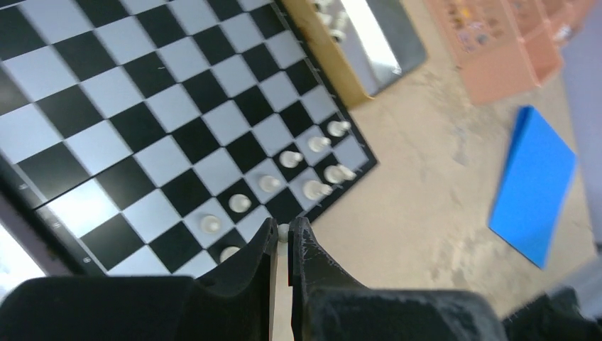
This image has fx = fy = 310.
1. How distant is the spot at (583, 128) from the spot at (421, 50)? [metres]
0.514
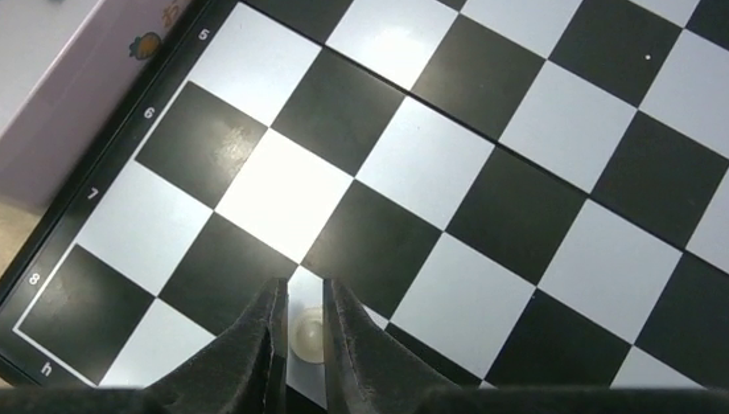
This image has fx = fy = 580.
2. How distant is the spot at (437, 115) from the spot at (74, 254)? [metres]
0.121
